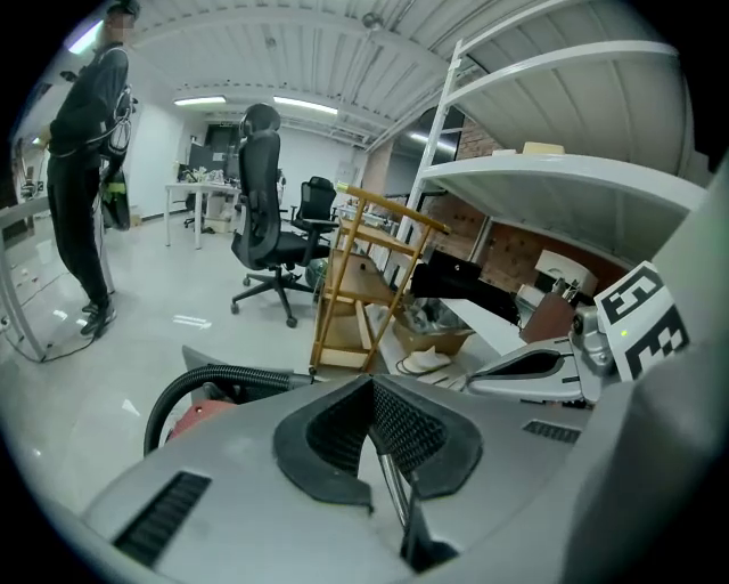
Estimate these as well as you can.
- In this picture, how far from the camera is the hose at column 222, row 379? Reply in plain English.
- The distance between the lens and the hose at column 222, row 379 is 23.9 centimeters.
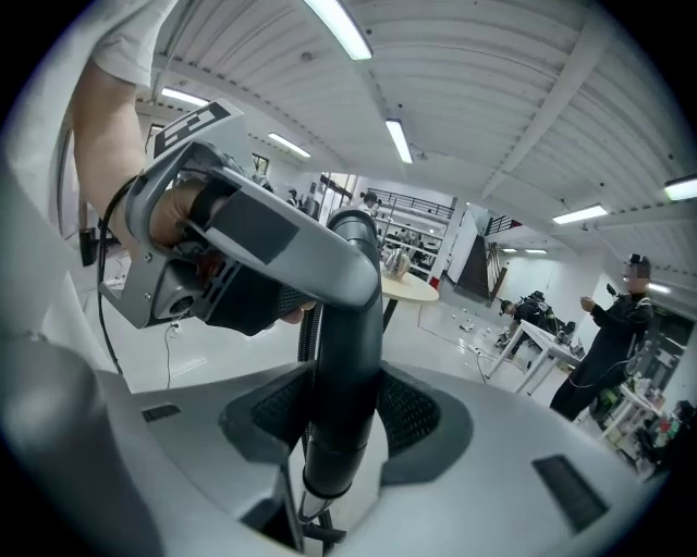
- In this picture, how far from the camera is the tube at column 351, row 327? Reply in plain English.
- The distance between the lens and the tube at column 351, row 327 is 9.1 centimeters.
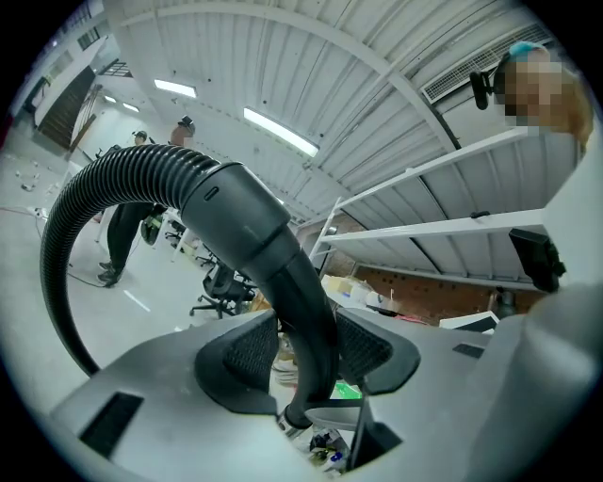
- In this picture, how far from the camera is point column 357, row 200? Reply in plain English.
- The distance between the lens and point column 357, row 200 is 122.5 centimeters.
